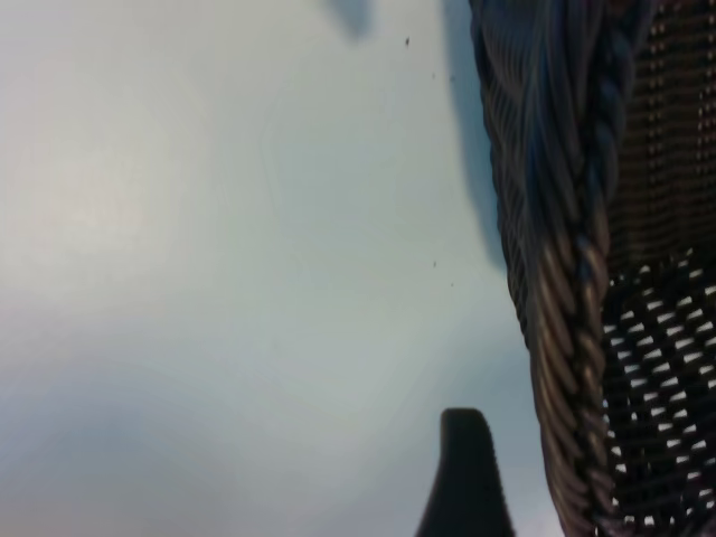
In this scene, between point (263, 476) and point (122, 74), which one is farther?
point (263, 476)

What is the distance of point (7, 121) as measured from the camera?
0.184m

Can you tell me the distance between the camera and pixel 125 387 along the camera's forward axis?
0.237 m

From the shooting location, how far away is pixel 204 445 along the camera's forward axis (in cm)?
26.0

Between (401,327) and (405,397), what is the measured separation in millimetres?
42

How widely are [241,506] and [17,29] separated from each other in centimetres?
22.4

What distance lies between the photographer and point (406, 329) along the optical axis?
0.838ft

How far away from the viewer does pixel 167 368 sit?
0.237m

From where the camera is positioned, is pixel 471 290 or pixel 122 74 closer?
pixel 122 74

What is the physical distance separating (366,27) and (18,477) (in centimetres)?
23.1

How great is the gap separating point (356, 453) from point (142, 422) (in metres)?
0.101

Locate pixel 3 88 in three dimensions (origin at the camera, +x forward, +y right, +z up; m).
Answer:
(0.180, -0.111, 0.051)

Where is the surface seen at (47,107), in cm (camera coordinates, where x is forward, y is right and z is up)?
(18.5, -10.1, 4.6)

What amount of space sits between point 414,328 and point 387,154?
8.1 centimetres

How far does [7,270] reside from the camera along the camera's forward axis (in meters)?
0.205

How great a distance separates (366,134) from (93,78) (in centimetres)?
9.1

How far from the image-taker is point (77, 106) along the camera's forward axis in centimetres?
18.7

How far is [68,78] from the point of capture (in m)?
0.183

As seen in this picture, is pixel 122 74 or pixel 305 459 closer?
pixel 122 74

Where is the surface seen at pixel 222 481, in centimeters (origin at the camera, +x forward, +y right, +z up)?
(27.3, -6.7, -10.7)

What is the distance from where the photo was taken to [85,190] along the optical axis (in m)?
0.199
